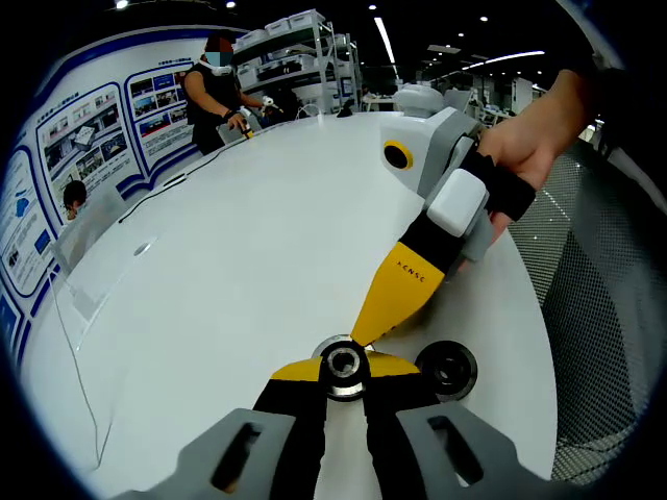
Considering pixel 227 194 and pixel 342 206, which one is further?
pixel 227 194

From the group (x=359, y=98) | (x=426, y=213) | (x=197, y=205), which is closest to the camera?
(x=426, y=213)

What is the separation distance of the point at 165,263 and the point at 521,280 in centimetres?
45.8

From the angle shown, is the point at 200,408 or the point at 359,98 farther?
the point at 359,98

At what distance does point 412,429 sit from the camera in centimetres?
4.6

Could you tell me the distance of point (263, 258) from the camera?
236 mm

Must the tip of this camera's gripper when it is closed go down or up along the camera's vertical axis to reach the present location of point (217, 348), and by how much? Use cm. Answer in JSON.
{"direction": "down", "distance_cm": 2.1}

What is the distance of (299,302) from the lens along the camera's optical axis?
0.185 meters

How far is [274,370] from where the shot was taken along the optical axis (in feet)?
0.459

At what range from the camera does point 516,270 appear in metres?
0.174

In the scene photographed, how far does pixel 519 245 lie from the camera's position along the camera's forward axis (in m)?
0.209

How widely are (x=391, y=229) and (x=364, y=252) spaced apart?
1.96 inches

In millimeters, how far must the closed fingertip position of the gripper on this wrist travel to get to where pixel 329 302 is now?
70

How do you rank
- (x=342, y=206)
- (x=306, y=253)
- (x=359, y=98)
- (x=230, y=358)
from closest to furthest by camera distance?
(x=230, y=358), (x=306, y=253), (x=342, y=206), (x=359, y=98)

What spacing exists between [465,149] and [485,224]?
0.155ft

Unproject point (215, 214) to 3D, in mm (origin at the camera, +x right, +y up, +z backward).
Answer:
(-224, 74, -348)

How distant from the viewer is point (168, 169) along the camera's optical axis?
5.447ft

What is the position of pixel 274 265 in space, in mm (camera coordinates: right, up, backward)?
(-68, -10, -226)

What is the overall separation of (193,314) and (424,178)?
251 mm

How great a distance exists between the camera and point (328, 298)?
0.185 meters

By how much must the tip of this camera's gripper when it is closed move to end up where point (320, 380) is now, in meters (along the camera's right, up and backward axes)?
(-0.012, 0.004, 0.031)

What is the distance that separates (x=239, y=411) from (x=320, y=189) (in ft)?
1.111

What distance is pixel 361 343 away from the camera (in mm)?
105

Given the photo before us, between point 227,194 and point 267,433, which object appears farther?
point 227,194

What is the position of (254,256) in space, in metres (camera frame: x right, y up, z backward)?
(-0.097, -0.002, -0.240)

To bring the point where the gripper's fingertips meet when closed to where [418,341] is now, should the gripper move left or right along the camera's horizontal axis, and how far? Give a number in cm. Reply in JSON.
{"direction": "right", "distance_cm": 5.4}

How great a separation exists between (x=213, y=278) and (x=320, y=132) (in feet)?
2.524
